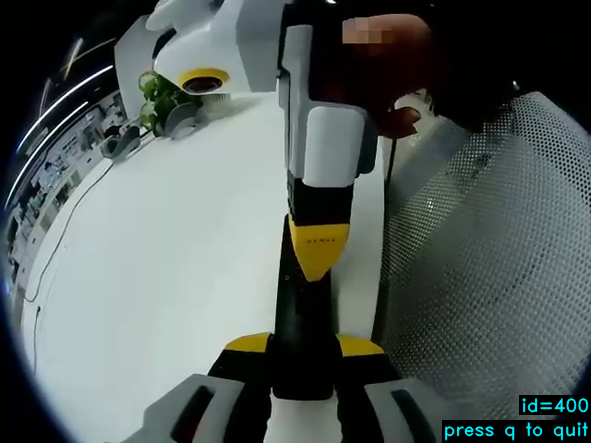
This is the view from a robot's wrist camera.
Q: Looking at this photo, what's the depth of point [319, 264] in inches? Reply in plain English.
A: In this image, the depth of point [319, 264] is roughly 3.9 in.
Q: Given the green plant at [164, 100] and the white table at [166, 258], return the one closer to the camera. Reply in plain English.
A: Between the green plant at [164, 100] and the white table at [166, 258], the one closer to the camera is the white table.
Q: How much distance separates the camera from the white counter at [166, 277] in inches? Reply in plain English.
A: The white counter at [166, 277] is at a depth of 5.9 in.
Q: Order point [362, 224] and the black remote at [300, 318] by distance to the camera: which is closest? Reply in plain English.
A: Of point [362, 224] and the black remote at [300, 318], the lower depth value goes to the black remote at [300, 318].
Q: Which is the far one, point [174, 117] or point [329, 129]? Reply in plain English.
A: From the camera's viewpoint, the farther of point [174, 117] and point [329, 129] is point [174, 117].
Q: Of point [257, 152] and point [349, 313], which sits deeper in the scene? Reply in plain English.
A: Measured from the camera, the farther of point [257, 152] and point [349, 313] is point [257, 152].
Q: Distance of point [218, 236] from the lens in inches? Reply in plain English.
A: The camera depth at point [218, 236] is 7.0 in.
